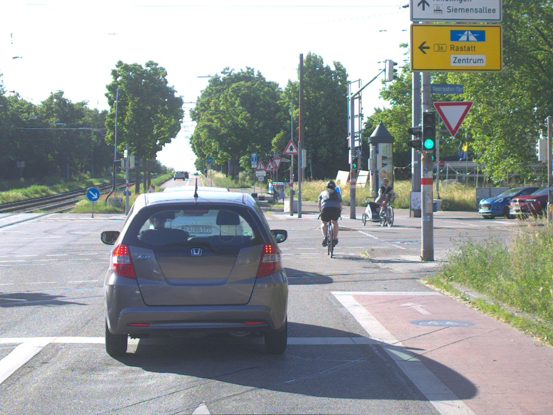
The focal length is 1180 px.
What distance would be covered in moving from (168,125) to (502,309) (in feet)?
216

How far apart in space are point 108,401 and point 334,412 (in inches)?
67.1

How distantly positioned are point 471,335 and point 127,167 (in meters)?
47.3

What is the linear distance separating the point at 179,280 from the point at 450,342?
3.45 m

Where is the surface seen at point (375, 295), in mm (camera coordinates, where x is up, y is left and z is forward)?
(-1268, -1448, 17290)

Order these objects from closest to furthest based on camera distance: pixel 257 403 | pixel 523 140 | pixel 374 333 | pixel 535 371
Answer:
1. pixel 257 403
2. pixel 535 371
3. pixel 374 333
4. pixel 523 140

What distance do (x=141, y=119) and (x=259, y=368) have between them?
65594 millimetres

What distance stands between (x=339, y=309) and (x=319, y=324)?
1.77 m

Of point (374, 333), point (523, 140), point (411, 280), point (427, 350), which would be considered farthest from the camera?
point (523, 140)

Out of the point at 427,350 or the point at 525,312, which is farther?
the point at 525,312

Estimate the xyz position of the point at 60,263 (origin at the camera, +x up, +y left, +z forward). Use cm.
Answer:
(-113, 444, 2428)

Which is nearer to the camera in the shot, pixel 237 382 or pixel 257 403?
pixel 257 403

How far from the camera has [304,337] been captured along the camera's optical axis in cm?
1245

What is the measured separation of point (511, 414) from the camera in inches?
329

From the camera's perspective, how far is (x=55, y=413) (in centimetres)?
823

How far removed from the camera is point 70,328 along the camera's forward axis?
1323 centimetres

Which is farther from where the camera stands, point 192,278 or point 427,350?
point 427,350

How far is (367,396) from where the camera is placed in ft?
29.7

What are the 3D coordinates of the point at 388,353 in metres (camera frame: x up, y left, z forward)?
(-1.37, -1.06, 11.21)

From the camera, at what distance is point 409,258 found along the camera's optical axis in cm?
2665

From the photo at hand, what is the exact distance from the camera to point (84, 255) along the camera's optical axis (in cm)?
2667

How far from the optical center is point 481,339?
12.5m

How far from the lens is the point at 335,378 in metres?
9.91
